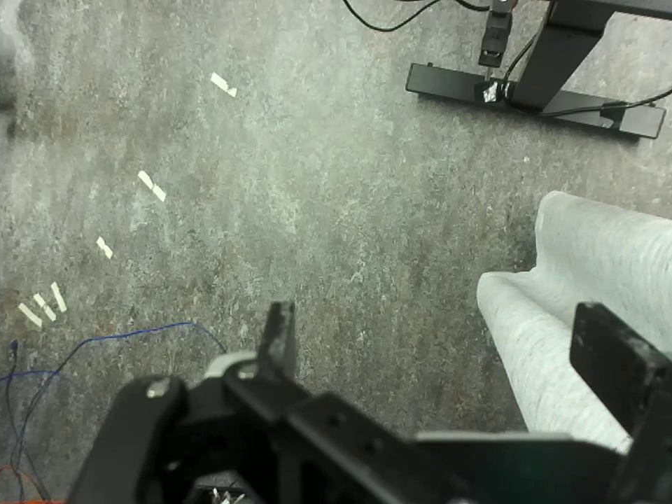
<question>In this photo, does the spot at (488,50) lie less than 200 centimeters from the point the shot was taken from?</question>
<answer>Yes.</answer>
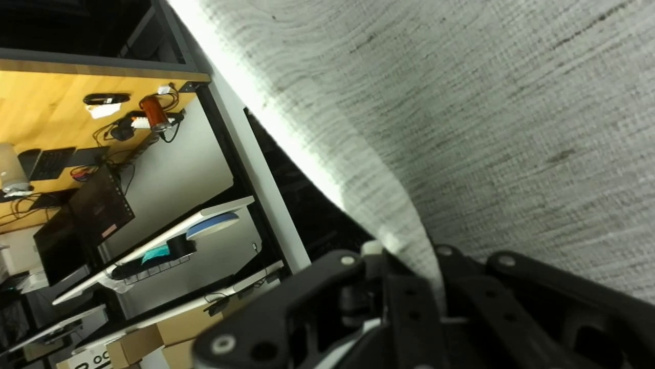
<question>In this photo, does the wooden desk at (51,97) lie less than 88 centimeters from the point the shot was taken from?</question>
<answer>No.</answer>
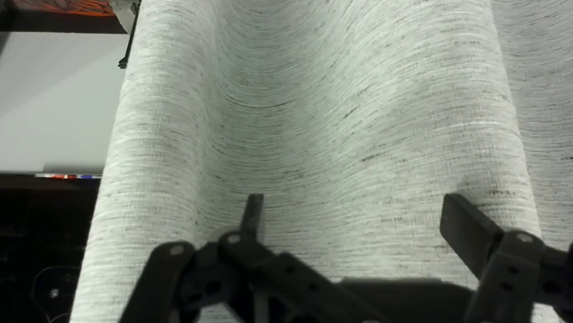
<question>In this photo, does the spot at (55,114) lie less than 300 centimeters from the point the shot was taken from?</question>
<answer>Yes.</answer>
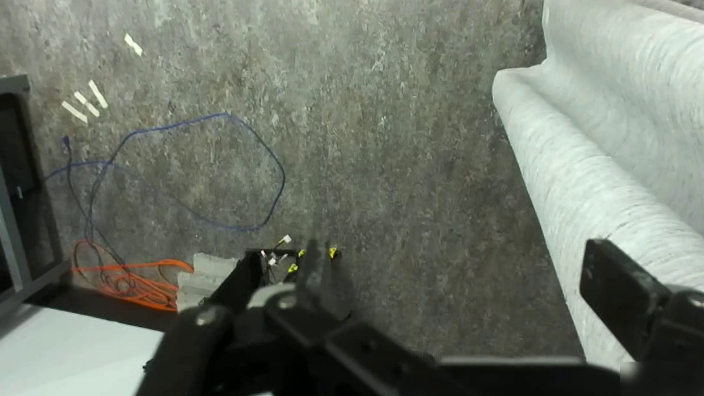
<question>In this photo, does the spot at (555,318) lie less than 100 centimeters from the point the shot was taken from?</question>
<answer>No.</answer>
